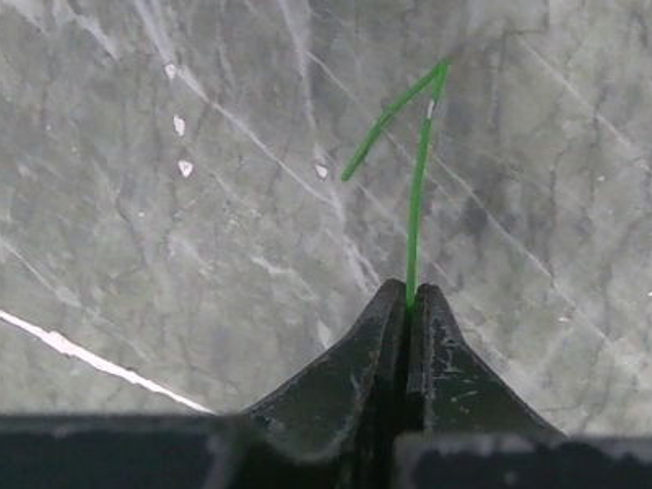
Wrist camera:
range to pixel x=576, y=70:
14.4 cm.
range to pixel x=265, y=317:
19.4 cm.
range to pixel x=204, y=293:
19.7 cm.
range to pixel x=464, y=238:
16.7 cm.
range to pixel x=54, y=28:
17.9 cm.
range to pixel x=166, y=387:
21.5 cm.
